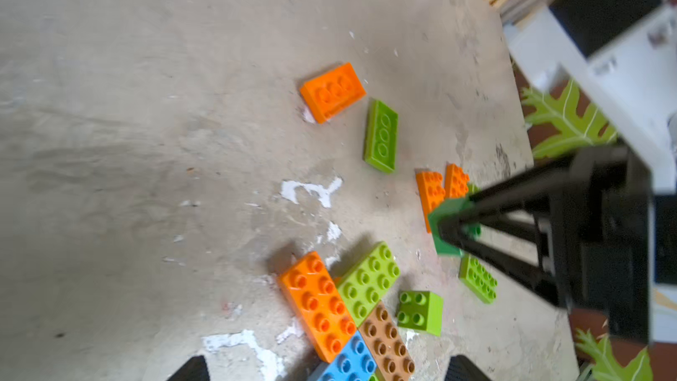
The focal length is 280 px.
The physical width of the orange brick seen at (308, 286) comes out to 3.2 centimetres.
From the viewpoint of this photo, the orange brick seen at (308, 286) is 18.6 centimetres away.
